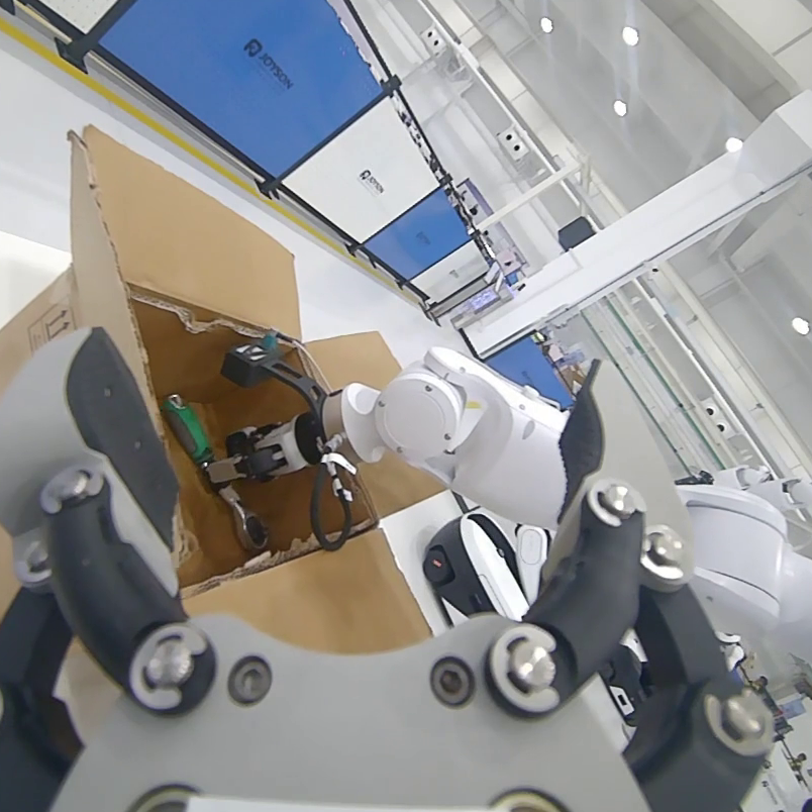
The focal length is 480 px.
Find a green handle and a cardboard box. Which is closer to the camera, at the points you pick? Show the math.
Green handle: pixel (181, 417), depth: about 53.6 cm
Cardboard box: pixel (172, 273), depth: about 42.0 cm
Compare the depths: 42.0 < 53.6
Answer: cardboard box
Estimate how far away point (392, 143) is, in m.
3.527
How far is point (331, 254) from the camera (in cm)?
406.9
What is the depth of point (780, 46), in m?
5.944
